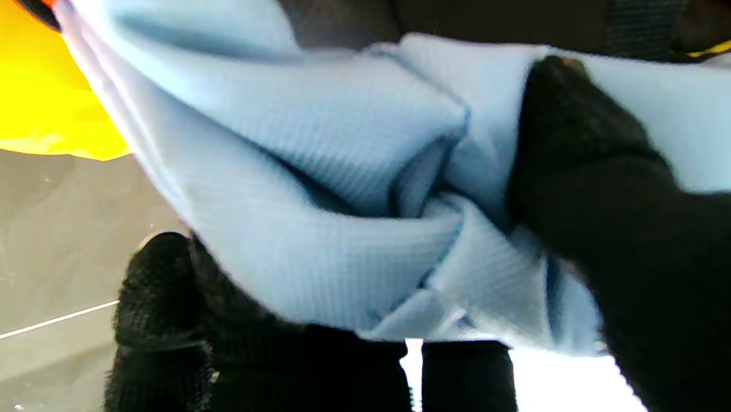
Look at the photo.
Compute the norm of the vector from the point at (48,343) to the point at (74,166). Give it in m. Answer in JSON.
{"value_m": 0.187}

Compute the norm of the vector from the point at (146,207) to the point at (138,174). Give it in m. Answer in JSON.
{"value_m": 0.040}

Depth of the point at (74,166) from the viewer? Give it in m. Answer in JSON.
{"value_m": 0.469}

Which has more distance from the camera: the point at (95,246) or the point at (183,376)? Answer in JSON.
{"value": "point at (95,246)"}

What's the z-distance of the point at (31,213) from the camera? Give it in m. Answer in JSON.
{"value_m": 0.444}

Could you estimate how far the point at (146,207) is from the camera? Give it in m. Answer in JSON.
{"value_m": 0.504}

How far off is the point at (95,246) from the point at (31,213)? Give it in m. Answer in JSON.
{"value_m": 0.065}

